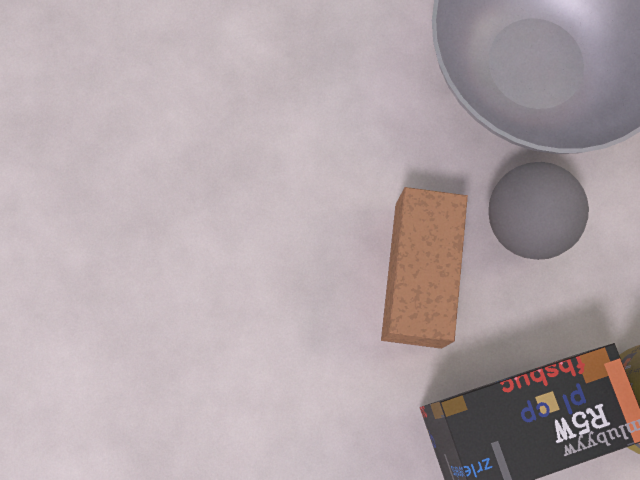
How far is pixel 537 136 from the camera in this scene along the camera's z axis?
0.665 m

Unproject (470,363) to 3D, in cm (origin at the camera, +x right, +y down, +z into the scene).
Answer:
(10.4, 8.5, 64.6)

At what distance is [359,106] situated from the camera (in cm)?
68.2

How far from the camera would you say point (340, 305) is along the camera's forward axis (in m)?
0.649

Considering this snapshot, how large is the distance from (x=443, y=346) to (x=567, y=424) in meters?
0.103

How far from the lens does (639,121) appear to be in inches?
25.09

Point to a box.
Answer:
(424,268)

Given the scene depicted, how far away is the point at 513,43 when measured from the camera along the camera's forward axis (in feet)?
2.282

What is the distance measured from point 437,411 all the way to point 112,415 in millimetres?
217

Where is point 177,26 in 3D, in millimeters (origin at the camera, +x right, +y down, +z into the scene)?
(-105, -157, 688)

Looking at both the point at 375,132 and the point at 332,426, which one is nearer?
the point at 332,426

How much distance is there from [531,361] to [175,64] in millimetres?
331

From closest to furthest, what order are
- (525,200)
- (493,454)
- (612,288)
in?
(493,454), (525,200), (612,288)

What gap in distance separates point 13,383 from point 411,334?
26.7 centimetres

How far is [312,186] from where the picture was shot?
0.667 metres

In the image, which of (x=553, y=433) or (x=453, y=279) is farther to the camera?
(x=453, y=279)

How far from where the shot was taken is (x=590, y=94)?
688 mm

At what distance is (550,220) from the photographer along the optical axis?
1.985 ft
